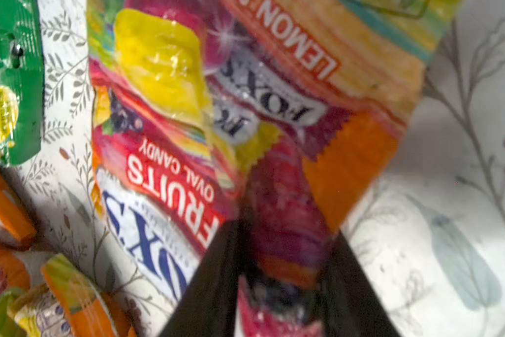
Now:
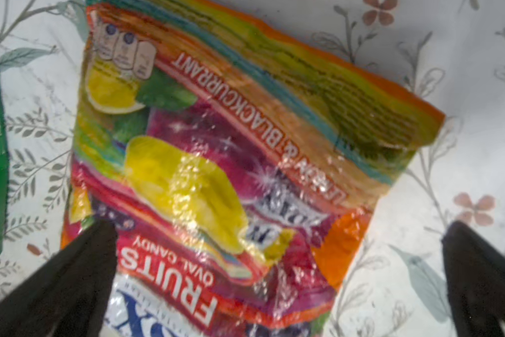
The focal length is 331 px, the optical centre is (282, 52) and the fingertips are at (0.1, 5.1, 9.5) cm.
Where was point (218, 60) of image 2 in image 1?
out of view
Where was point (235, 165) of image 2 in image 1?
[194, 21]
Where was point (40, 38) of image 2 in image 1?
out of view
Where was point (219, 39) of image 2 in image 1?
out of view
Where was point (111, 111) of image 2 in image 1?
out of view
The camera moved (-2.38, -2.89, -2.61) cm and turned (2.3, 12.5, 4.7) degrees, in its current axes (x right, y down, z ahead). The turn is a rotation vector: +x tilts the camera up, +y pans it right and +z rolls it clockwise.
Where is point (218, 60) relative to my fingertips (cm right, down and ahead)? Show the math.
Same point in image 1: out of view, so can't triangulate
Depth by eye ≈ 10.6 cm
Right of the camera = (x − centre x) × depth ÷ focal length = (218 − 282) × 10.6 ÷ 331 = -2.0 cm
Down from the camera = (y − centre y) × depth ÷ focal length = (60 − 52) × 10.6 ÷ 331 = 0.3 cm
Offset = (right, down, depth) − fingertips = (-2.0, 0.3, 10.6) − (0.1, 5.1, 9.5) = (-2.1, -4.8, 1.1) cm
Between the fingers? no
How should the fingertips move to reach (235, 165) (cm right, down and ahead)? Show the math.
Same point in image 1: (194, 21)
Lens distortion: small
Corrected for the turn = (194, 21) rotated by (-2.3, -12.5, -4.7) degrees = (109, 43)
Parallax in x = 109 − 235 = -126 px
Pixels from centre = 109 − 282 = -173 px
Depth = (focal length × move right − pixels from centre × move ahead) ÷ parallax = (331 × (-2.38) − (-173) × (-2.61)) ÷ (-126) = (-787.78 − 451.53) ÷ (-126) = -1239.31 ÷ (-126) = 9.8 cm
Right of the camera ≈ -1.4 cm
Down from the camera ≈ 3.1 cm
Offset = (right, down, depth) − fingertips = (-1.4, 3.1, 9.8) − (0.1, 5.1, 9.5) = (-1.5, -2.0, 0.3) cm
Between the fingers? maybe
